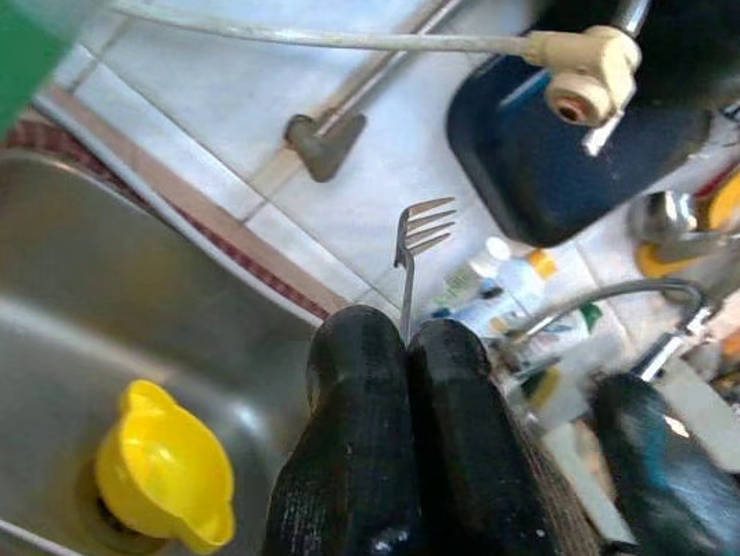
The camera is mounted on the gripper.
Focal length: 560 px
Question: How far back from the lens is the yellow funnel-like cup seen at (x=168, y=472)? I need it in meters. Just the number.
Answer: 0.453

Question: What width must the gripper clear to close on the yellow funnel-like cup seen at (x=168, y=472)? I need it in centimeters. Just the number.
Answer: 11.4

